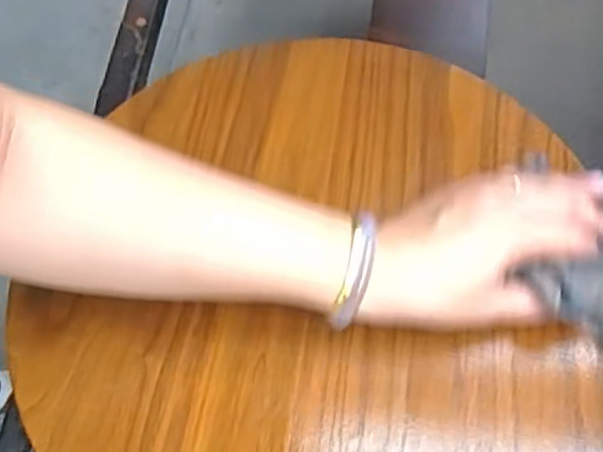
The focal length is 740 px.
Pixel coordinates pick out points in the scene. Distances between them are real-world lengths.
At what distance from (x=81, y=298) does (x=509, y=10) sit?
2.550 feet

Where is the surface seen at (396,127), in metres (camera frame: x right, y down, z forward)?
(0.071, -0.072, 0.564)

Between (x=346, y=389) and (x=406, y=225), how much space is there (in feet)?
0.360

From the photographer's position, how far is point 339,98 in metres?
0.568

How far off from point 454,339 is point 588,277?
90 millimetres

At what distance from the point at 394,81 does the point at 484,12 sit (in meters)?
0.208

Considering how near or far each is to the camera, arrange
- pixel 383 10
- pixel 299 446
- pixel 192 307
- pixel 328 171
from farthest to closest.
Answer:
1. pixel 383 10
2. pixel 328 171
3. pixel 192 307
4. pixel 299 446

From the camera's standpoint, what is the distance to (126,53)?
744 mm

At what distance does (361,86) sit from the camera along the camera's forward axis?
1.881ft

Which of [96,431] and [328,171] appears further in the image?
[328,171]

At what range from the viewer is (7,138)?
14.35 inches

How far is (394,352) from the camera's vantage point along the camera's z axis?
1.562 ft

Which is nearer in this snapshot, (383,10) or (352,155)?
(352,155)

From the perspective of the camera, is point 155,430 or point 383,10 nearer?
point 155,430

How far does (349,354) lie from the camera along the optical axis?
47.5 centimetres

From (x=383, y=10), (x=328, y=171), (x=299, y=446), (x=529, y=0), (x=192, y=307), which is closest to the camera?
(x=299, y=446)

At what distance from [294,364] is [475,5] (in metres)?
0.430

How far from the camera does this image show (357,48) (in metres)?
0.594

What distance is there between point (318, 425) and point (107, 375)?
0.465 ft

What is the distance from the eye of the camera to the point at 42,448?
456mm

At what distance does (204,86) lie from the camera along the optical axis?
0.564m

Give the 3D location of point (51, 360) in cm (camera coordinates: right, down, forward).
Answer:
(-16.4, 8.9, 48.3)

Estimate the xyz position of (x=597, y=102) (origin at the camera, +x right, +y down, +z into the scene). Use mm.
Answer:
(380, -157, 976)
